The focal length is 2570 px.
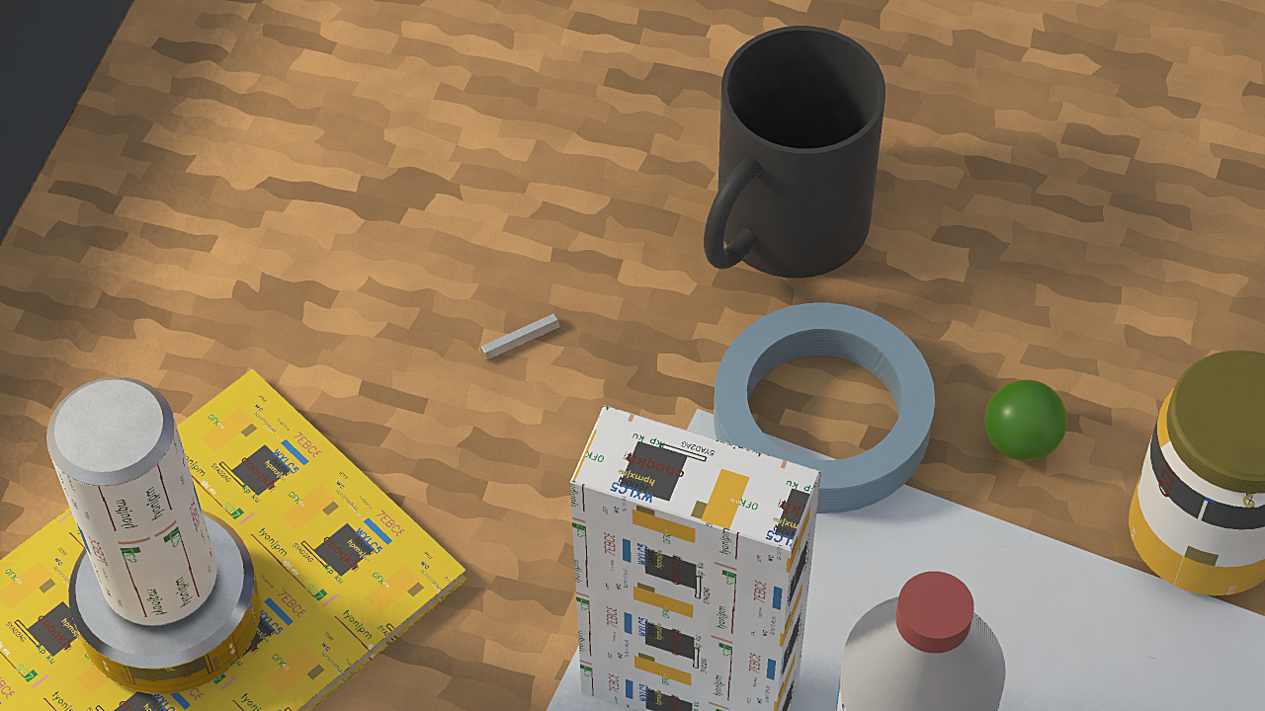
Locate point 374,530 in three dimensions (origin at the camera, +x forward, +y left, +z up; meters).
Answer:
(1.233, 0.124, -0.084)

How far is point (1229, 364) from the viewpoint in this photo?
3.806ft

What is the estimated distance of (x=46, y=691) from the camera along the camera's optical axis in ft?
3.896

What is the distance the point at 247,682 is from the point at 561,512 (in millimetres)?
173

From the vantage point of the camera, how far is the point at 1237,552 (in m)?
1.178

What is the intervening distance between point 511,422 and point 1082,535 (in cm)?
28.5

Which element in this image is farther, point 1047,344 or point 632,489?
point 1047,344

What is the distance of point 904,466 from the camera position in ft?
4.061

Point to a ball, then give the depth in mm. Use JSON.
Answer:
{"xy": [1026, 420], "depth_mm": 1233}

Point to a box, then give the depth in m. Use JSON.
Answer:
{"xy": [689, 569], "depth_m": 1.056}

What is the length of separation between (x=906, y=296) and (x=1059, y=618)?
196 mm

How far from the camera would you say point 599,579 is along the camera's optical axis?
109.2 cm

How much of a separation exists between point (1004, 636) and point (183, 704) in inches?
15.10

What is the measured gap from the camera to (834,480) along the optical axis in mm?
1228

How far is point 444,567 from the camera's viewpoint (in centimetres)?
122.2

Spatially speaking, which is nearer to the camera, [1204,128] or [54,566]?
[54,566]

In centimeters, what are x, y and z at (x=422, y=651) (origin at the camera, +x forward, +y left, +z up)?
(120.9, 9.9, -13.9)

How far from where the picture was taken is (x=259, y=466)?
125.3cm

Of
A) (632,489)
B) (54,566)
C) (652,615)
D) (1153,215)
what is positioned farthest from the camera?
(1153,215)
